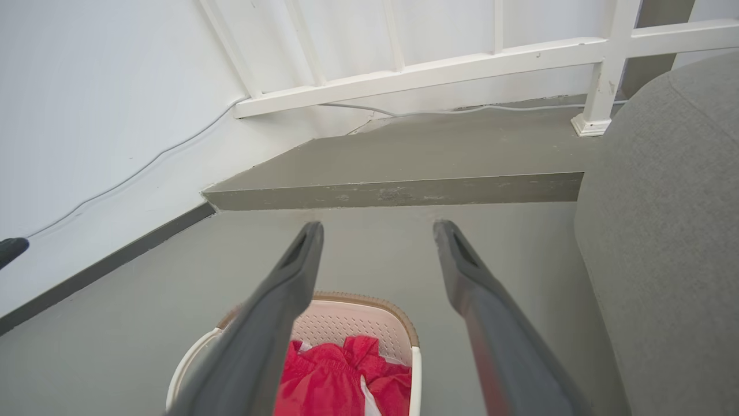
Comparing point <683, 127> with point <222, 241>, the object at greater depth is point <222, 241>.
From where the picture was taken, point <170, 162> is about 29.0 in away.
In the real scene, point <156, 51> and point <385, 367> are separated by 31.4 in, point to point.
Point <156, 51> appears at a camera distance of 24.0 in.
